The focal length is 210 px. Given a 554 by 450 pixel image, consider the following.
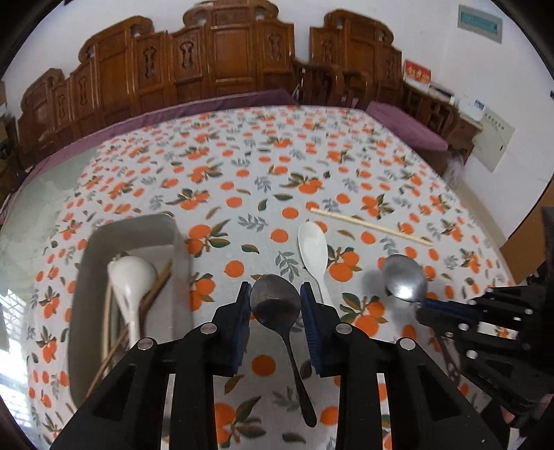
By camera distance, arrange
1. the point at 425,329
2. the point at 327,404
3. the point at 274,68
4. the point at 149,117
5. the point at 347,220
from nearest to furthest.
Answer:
1. the point at 327,404
2. the point at 425,329
3. the point at 347,220
4. the point at 149,117
5. the point at 274,68

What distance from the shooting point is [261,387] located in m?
0.154

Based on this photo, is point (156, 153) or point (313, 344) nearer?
point (313, 344)

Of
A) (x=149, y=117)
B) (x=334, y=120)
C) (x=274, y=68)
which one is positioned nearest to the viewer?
(x=334, y=120)

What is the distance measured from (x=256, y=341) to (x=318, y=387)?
0.073 m

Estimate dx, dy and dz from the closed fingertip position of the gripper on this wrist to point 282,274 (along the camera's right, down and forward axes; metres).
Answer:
(0.007, 0.007, 0.095)

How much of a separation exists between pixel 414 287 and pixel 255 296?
13.8cm

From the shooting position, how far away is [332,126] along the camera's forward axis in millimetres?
475

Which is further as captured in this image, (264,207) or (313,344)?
(264,207)

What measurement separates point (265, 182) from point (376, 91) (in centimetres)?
136.1

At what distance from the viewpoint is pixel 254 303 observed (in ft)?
0.353

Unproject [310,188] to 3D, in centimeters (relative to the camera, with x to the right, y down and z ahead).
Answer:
(5.2, -7.1, 31.5)

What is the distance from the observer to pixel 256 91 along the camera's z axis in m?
0.989

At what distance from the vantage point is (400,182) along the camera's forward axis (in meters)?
0.348

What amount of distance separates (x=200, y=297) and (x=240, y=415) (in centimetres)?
12.6

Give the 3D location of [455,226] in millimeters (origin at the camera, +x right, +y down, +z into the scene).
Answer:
(329, -17, 289)

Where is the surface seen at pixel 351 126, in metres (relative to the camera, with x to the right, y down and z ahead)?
(0.203, -0.296, 0.495)

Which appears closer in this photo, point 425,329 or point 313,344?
point 313,344

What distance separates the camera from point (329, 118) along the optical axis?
20.24 inches

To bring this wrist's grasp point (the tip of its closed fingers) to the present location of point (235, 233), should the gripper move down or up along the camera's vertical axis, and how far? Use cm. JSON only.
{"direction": "up", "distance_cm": 3.8}

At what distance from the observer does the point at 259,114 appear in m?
0.502

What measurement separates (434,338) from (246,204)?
29.9cm

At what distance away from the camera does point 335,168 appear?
1.158 feet

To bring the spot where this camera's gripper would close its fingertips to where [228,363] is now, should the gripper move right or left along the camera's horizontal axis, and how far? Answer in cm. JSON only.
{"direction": "left", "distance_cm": 1.7}

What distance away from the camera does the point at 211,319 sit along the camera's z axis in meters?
0.191

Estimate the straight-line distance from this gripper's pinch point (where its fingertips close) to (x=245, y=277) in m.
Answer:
0.097

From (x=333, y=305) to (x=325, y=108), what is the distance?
60.7cm
